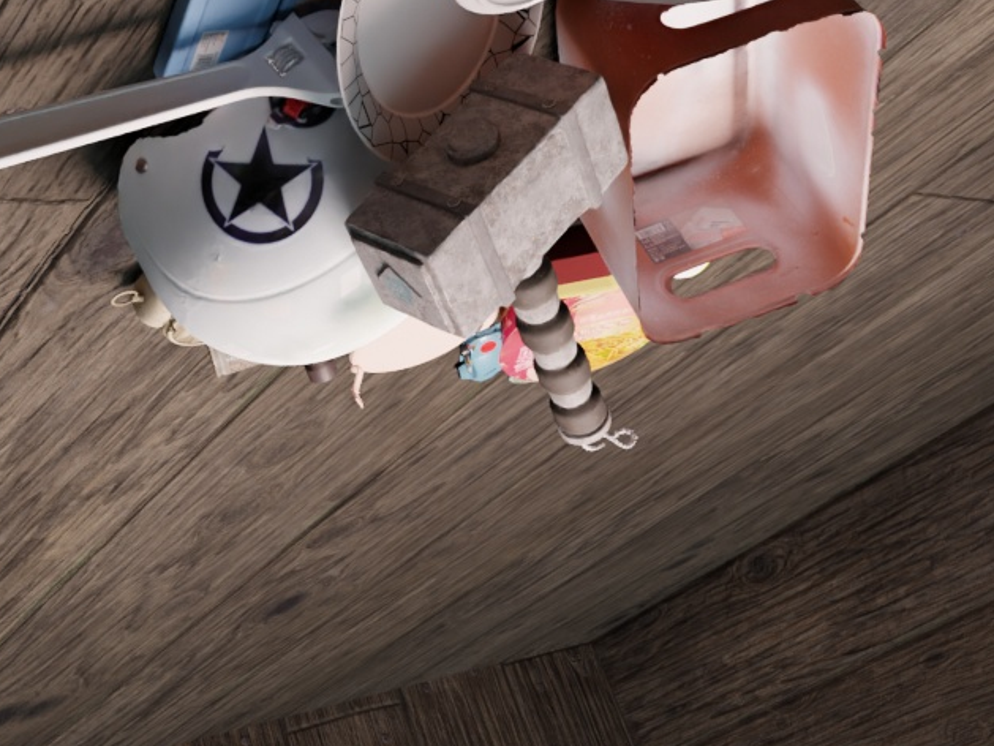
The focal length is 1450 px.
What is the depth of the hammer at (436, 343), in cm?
125.4
